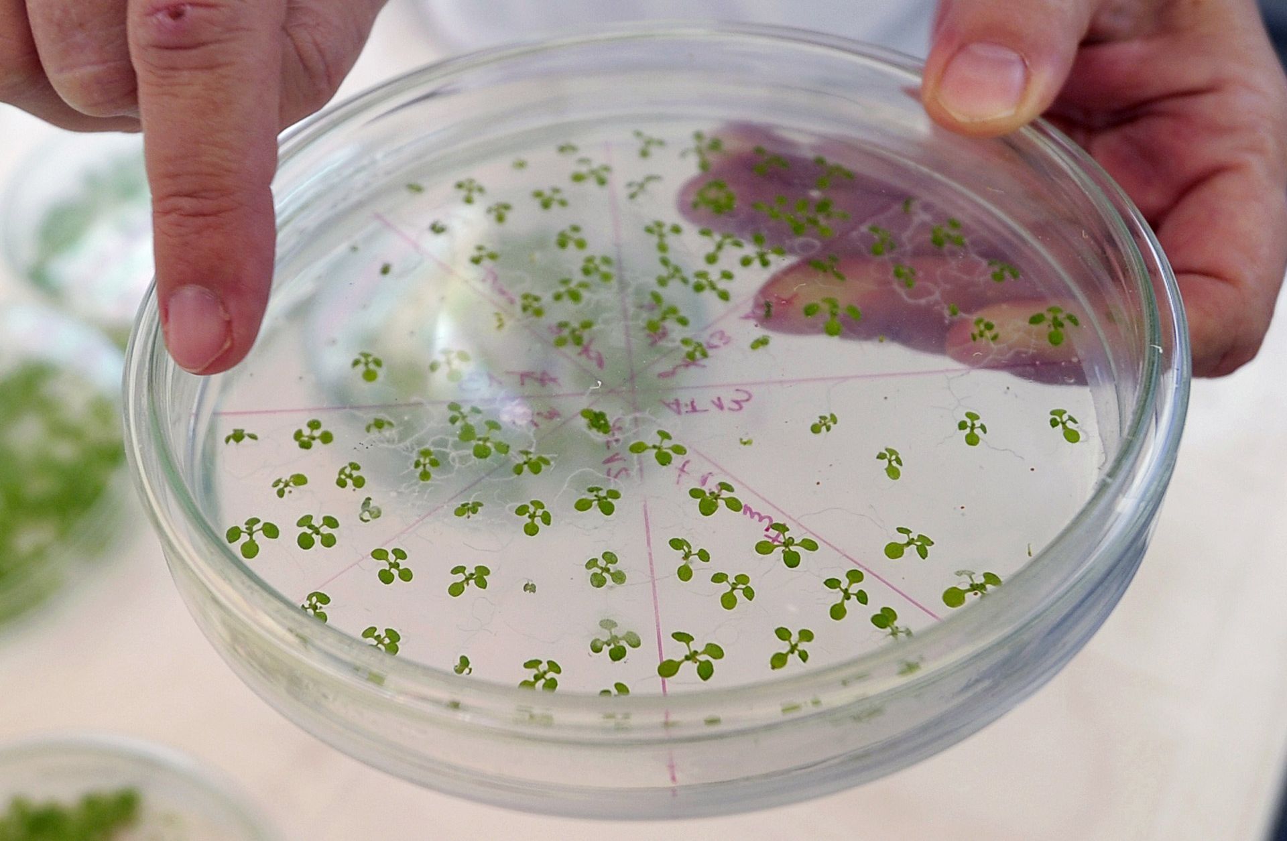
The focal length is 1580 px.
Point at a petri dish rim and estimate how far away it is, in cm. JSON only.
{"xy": [588, 710], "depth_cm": 19.3}
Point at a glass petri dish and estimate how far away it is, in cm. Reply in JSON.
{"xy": [667, 422], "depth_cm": 24.4}
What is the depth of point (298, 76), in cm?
24.0
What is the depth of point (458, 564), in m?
0.229
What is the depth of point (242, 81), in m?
0.210
